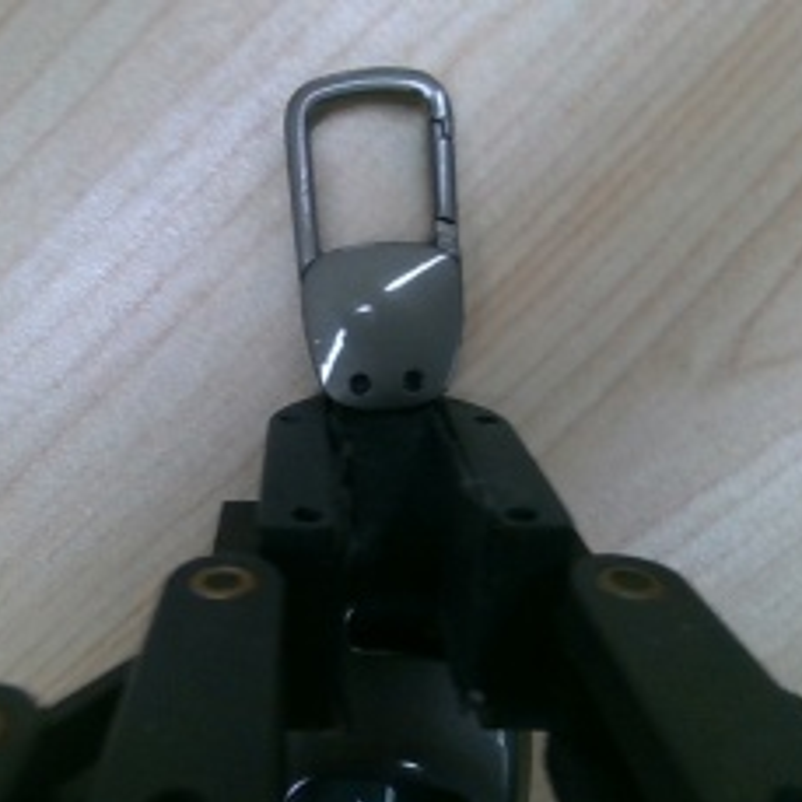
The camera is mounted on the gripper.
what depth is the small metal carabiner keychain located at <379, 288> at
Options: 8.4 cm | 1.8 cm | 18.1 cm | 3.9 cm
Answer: 8.4 cm
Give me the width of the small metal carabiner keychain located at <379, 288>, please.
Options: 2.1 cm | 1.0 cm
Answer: 2.1 cm
